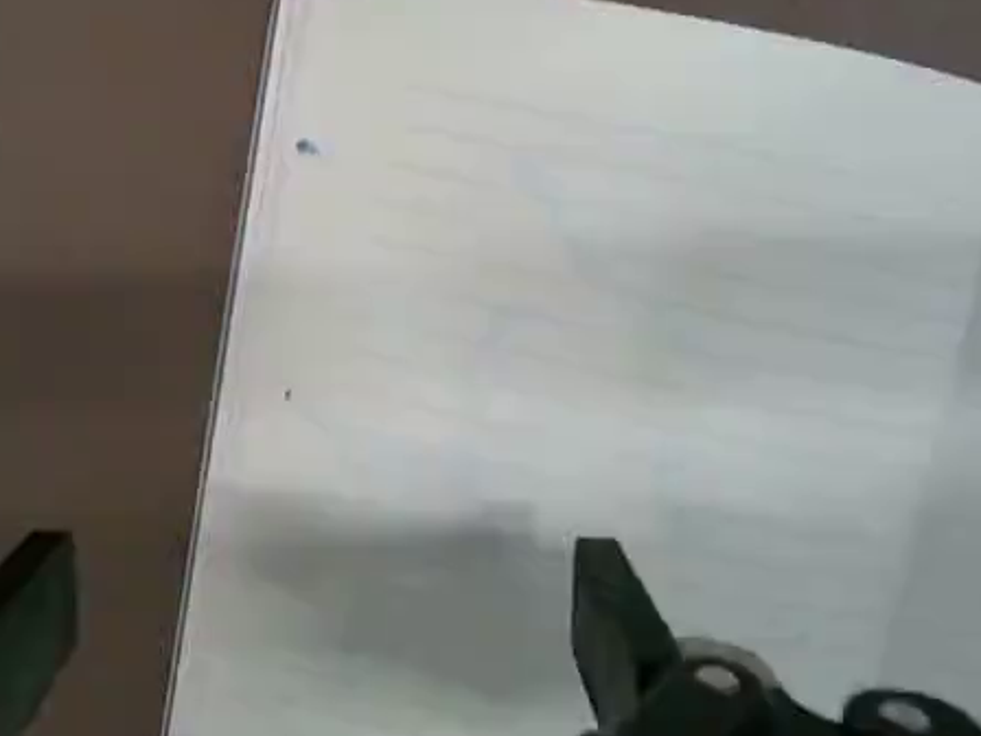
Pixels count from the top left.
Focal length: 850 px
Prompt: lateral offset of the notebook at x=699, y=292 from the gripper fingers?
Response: 7.5 cm right.

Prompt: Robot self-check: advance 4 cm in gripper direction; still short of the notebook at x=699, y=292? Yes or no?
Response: No.

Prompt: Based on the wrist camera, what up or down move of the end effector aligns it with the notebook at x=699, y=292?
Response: 4.4 cm up.

